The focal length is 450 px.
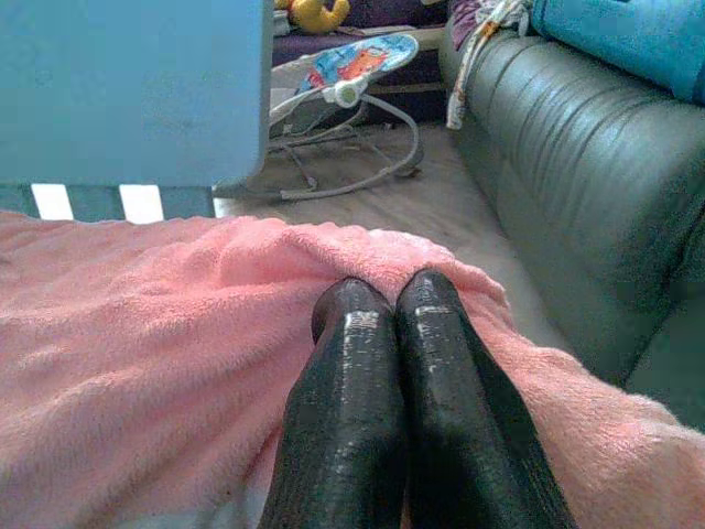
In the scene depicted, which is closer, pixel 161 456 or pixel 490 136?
pixel 161 456

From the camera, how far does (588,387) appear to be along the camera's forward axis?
94mm

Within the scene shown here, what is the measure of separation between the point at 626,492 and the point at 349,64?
4.897 ft

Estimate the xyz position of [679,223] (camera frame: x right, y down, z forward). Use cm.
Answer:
(33.8, -3.9, 45.7)

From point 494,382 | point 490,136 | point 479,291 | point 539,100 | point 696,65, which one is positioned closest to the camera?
point 494,382

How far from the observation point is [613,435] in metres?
0.08

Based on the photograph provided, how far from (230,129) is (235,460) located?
0.33 metres

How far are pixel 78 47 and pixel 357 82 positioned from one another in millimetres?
898

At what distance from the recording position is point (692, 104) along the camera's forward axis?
0.51 m

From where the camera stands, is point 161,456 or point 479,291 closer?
point 161,456

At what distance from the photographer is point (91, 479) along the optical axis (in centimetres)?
8.7

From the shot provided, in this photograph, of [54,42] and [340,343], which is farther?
[54,42]

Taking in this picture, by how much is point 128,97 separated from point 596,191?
1.726ft

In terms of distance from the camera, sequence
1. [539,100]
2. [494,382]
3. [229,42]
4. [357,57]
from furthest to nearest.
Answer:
[357,57] > [539,100] > [229,42] > [494,382]

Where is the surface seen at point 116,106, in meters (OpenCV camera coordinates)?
(-0.195, -0.128, 0.368)

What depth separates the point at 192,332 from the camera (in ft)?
0.33

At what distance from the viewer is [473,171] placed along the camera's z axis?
117.8 centimetres

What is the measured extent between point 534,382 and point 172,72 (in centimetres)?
36.1

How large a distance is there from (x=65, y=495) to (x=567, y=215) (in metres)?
0.65

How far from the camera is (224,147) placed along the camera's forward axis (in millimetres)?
378

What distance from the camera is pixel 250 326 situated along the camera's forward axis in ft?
0.34

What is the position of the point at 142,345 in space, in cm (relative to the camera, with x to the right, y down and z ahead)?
(-4.7, 1.9, 10.0)

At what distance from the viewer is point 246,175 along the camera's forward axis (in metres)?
0.39
